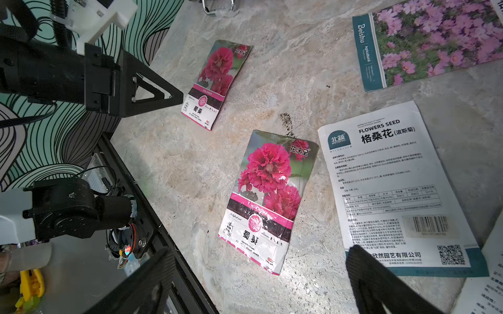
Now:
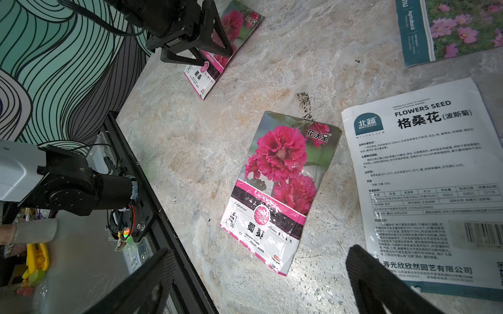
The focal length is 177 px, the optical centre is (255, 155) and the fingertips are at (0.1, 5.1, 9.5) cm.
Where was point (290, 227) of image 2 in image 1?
[280, 232]
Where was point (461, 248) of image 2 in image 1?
[412, 237]
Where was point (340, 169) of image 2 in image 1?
[319, 178]
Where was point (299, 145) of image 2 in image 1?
[284, 160]
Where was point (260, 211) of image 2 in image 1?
[254, 219]
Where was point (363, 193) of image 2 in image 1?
[338, 198]
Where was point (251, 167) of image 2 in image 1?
[243, 180]
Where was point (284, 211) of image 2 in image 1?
[274, 218]
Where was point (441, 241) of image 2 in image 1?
[397, 233]
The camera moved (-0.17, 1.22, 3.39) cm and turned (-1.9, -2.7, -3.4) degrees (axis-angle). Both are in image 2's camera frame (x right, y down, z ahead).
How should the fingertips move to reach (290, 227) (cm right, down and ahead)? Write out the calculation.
Match in image 1: (280, 232)
Lens distortion: small
Corrected for the turn = (280, 232) rotated by (1.9, 2.7, 3.4) degrees = (284, 227)
Disparity in x = 284 - 290 = -6 px, too small to triangulate
Estimated depth: about 21.3 cm
Right of the camera: about 4.2 cm
Down from the camera: about 8.1 cm
From the fingertips = (right, down, depth) - fingertips = (4.2, 8.1, 21.3) - (0.1, 5.1, 9.5) = (4.1, 3.0, 11.8) cm
Between the fingers? no
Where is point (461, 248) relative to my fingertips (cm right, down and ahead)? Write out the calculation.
Match in image 1: (412, 237)
Lens distortion: small
Corrected for the turn = (412, 237) rotated by (1.9, 2.7, 3.4) degrees = (420, 243)
Disparity in x = 420 - 461 = -41 px
Pixels from centre = 420 - 255 = 165 px
Depth = (focal length * move right - pixels from centre * move ahead) / disparity = (177 * (-0.17) - 165 * 3.39) / (-41) = (-30.09 - 559.35) / (-41) = -589.44 / (-41) = 14.4 cm
Right of the camera: about 16.8 cm
Down from the camera: about 7.2 cm
From the fingertips = (right, down, depth) - fingertips = (16.8, 7.2, 14.4) - (0.1, 5.1, 9.5) = (16.7, 2.1, 4.9) cm
Between the fingers? no
